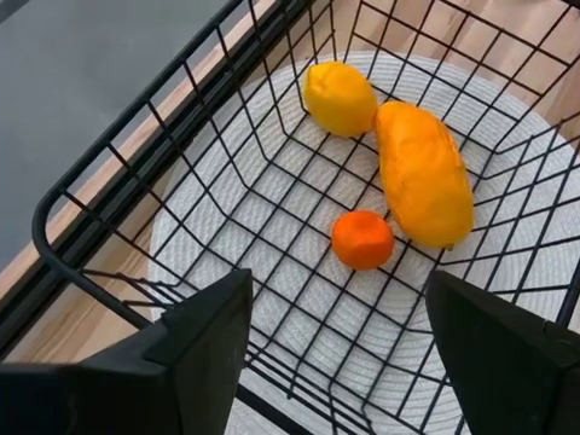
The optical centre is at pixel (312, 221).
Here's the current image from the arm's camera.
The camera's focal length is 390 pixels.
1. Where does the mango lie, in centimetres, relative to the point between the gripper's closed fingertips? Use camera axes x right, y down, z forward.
(6.5, -5.3, 15.2)
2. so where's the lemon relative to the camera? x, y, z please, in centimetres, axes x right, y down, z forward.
(2.0, -9.3, 29.8)
